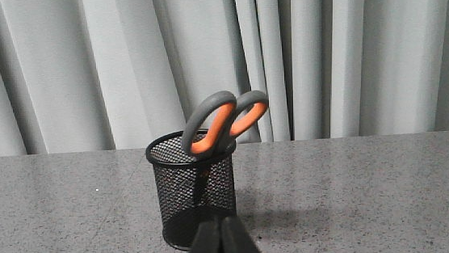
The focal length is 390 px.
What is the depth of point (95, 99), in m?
0.665
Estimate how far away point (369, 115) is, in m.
0.646
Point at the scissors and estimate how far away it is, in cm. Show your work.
Pixel: (227, 128)
Opposite edges: (185, 152), (252, 90)
Size in the image = √((252 - 185)² + (152 - 90)²) = 91 px
Actual size ≈ 7.6 cm
Depth = focal length · actual size / size in the image = 390 · 7.6 / 91 = 32.6 cm
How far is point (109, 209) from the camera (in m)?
0.475
